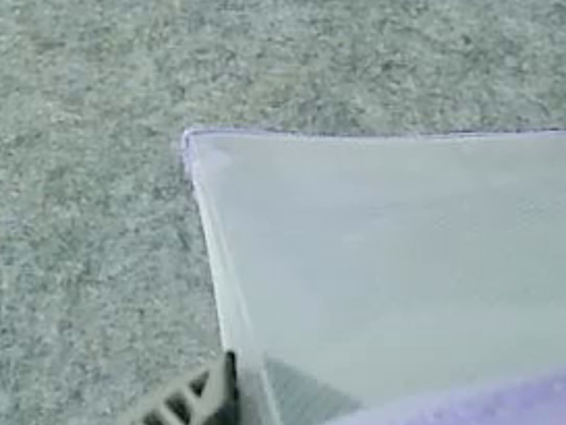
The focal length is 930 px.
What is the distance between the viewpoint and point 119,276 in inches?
11.02

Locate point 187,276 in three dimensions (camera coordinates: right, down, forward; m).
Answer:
(-0.028, 0.019, 0.279)

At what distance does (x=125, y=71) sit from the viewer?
315mm

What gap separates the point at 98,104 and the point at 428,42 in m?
0.113

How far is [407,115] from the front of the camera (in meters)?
0.306

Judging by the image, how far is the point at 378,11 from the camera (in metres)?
0.326

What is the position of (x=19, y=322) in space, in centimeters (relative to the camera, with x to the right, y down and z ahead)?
(-7.6, 3.2, 27.4)

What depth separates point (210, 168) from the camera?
0.287 meters

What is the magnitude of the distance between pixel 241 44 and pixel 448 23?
0.072 meters

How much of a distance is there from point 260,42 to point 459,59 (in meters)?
0.068

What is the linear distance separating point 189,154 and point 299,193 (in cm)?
4.6

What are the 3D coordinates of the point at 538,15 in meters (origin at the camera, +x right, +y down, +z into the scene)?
(0.089, -0.068, 0.324)

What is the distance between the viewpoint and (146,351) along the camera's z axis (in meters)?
0.269

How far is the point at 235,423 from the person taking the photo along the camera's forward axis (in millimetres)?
122

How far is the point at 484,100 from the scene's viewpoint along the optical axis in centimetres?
30.8

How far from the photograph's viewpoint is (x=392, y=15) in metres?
0.325
